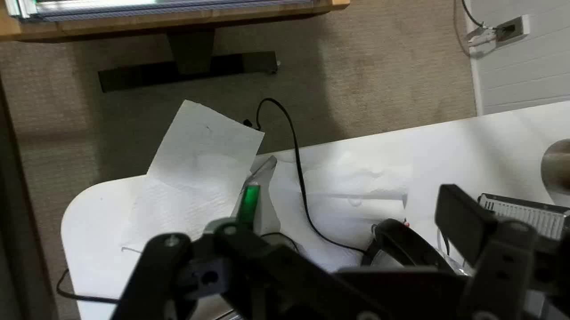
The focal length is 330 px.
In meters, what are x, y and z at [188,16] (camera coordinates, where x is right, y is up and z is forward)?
(-0.174, 0.260, 0.579)

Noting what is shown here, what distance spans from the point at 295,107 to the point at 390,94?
0.494 metres

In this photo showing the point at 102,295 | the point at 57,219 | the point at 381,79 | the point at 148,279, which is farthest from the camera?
the point at 381,79

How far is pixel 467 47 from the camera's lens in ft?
5.543

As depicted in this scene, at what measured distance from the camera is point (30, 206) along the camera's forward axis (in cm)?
122.5

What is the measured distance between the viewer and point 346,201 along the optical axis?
63.8cm

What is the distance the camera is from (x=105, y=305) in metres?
0.547

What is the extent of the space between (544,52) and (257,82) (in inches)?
47.17

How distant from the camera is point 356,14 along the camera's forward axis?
1.529m

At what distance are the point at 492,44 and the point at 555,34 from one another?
297 mm

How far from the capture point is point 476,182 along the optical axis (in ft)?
2.492

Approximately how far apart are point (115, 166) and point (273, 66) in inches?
29.74

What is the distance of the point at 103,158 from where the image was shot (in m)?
1.276

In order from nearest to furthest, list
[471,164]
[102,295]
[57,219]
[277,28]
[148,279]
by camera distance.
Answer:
[148,279], [102,295], [471,164], [57,219], [277,28]

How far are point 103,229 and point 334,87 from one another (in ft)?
3.939

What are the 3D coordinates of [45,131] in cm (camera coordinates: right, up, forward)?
(-90.5, 11.5, 122.7)

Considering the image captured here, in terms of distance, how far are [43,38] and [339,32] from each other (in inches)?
48.41

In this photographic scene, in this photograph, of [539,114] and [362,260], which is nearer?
[362,260]

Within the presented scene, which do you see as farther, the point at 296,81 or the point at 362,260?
the point at 296,81

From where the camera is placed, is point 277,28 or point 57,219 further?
point 277,28

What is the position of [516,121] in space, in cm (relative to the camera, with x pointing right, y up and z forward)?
(54.7, 9.7, 77.8)

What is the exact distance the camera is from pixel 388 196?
66.1 cm

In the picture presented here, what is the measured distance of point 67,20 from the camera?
0.525m
